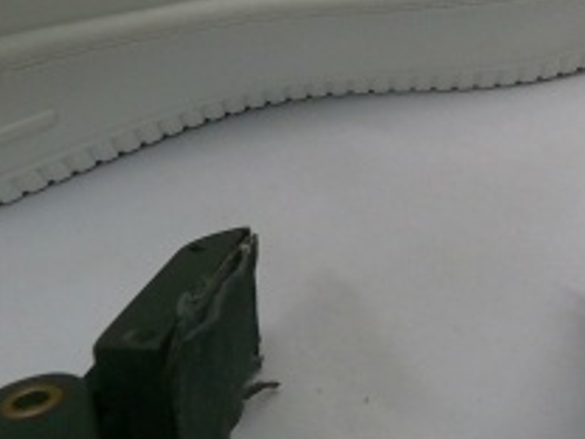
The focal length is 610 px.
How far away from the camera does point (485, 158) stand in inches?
5.14

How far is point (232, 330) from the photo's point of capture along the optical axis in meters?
0.08

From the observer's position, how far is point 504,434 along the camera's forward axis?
0.09 metres

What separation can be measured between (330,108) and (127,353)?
9.7cm

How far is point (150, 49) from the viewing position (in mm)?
124

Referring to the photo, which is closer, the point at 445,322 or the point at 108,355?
the point at 108,355

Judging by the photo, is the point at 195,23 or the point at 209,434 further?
the point at 195,23

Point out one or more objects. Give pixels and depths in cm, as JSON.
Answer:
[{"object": "white leather sneaker", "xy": [223, 21], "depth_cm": 12.2}]

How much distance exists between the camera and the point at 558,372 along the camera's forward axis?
97 millimetres

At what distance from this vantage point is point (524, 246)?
4.49 inches

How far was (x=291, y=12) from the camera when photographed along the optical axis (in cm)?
12.3

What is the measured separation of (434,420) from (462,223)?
4.2cm

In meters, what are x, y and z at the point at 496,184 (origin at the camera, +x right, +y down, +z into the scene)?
(0.043, -0.008, 0.125)

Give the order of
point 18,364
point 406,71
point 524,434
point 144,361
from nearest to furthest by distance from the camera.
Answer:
point 144,361 < point 524,434 < point 18,364 < point 406,71

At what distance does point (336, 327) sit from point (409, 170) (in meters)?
0.04

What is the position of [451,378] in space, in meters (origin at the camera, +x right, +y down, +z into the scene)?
(0.027, 0.027, 0.099)

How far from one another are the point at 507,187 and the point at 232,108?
63mm

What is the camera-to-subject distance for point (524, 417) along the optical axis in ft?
0.30
